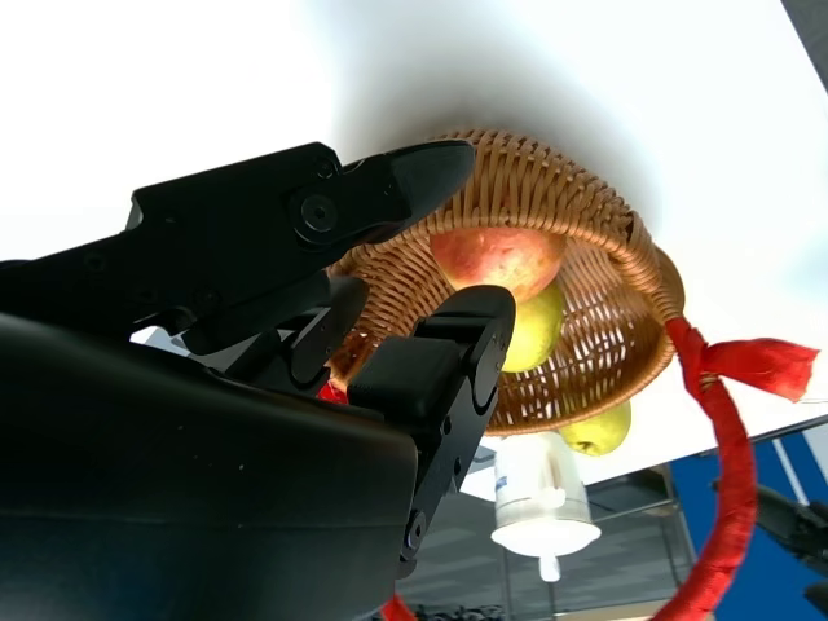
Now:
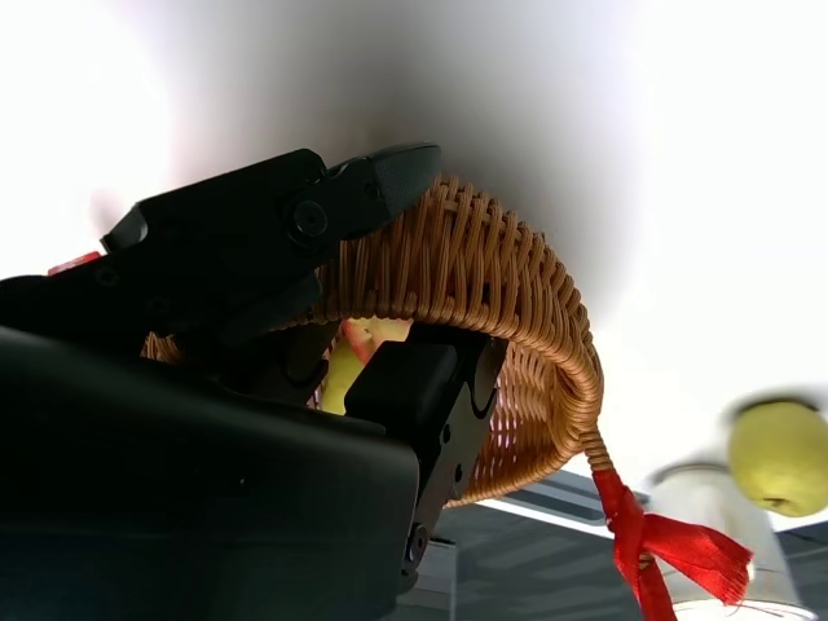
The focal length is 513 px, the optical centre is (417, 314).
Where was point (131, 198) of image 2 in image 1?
[110, 147]
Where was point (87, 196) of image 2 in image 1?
[66, 137]
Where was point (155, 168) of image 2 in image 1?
[144, 125]
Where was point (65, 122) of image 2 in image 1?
[67, 69]
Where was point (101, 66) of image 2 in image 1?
[121, 31]
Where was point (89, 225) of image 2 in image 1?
[58, 164]
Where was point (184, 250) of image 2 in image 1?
on the gripper
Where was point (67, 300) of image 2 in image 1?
on the gripper
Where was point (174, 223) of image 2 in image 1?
on the gripper
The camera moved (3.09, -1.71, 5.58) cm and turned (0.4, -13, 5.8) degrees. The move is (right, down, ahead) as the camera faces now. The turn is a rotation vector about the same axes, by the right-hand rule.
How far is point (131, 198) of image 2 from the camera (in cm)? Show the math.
Same point in image 1: (110, 147)
Lens distortion: small
Corrected for the turn = (110, 147) rotated by (-0.4, 13, -5.8) degrees = (239, 191)
Parallax in x = 239 - 131 = 108 px
Pixels from centre = 239 - 417 = -178 px
Depth = (focal length · move right - pixels from centre · move ahead) / parallax = (513 · 3.09 - (-178) · 5.58) / 108 = (1585.17 - (-993.24)) / 108 = 2578.41 / 108 = 23.9 cm
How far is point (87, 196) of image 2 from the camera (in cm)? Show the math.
Same point in image 1: (66, 137)
Lens distortion: small
Corrected for the turn = (66, 137) rotated by (-0.4, 13, -5.8) degrees = (203, 188)
Parallax in x = 203 - 87 = 116 px
Pixels from centre = 203 - 417 = -214 px
Depth = (focal length · move right - pixels from centre · move ahead) / parallax = (513 · 3.09 - (-214) · 5.58) / 116 = (1585.17 - (-1194.12)) / 116 = 2779.29 / 116 = 24.0 cm
